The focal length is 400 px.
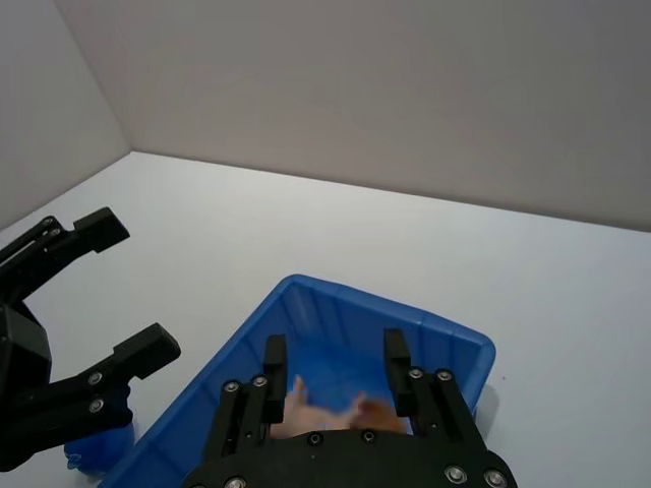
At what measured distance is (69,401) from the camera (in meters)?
0.138

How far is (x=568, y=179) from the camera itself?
16.33 inches

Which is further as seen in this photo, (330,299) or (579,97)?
(579,97)

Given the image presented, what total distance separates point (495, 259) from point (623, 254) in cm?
11.5

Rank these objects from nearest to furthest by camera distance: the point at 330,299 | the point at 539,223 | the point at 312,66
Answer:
the point at 330,299 → the point at 539,223 → the point at 312,66

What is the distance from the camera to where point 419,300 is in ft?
1.299

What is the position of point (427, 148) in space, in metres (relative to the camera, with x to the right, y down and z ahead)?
(0.125, -0.115, 0.483)

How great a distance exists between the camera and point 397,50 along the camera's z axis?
428mm

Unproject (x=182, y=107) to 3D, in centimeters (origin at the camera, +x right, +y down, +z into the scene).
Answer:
(-24.2, -23.5, 68.3)

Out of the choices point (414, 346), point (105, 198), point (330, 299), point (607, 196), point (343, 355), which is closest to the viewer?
point (414, 346)

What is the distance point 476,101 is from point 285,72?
24.8 centimetres

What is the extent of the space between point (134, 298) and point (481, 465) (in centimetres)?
46.9

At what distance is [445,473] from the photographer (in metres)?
0.105

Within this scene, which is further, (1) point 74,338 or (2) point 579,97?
(1) point 74,338

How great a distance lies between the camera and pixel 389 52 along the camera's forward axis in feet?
1.422

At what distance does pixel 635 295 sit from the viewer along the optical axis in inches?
13.68

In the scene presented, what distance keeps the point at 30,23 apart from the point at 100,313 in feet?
1.718

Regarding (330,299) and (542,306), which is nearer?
(330,299)

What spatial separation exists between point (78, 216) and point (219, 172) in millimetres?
250

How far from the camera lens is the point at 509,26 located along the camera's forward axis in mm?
359

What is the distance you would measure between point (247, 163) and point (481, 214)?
393 millimetres

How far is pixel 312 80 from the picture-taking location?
0.509 m

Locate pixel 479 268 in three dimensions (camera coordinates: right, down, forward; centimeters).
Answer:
(15.9, 2.5, 40.9)
